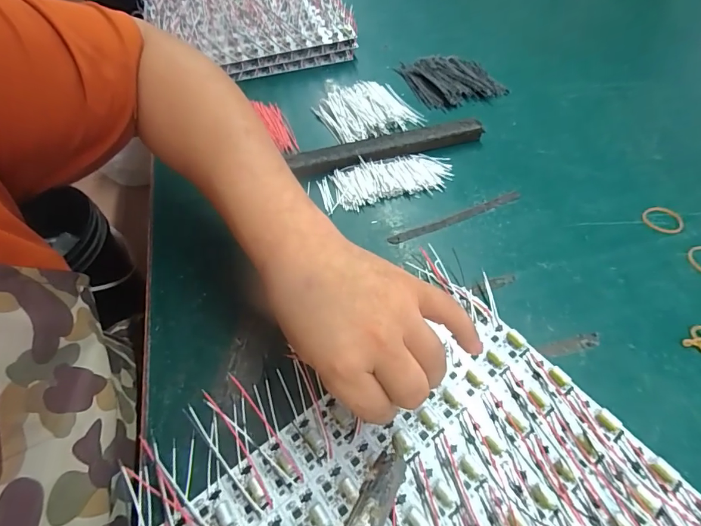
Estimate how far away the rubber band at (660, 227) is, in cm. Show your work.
Edges: (641, 213), (684, 227)
True size ≈ 4.1 cm
Size in the image = √((684 − 641)² + (227 − 213)²) = 45 px
Focal length ≈ 400 px
Depth = focal length × true size ÷ size in the image = 400 × 4.1 ÷ 45 = 36.4 cm
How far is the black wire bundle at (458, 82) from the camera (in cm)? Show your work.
Edges: (394, 69), (508, 92)
True size ≈ 15.0 cm
Size in the image = √((508 − 394)² + (92 − 69)²) = 116 px
Depth = focal length × true size ÷ size in the image = 400 × 15.0 ÷ 116 = 51.7 cm
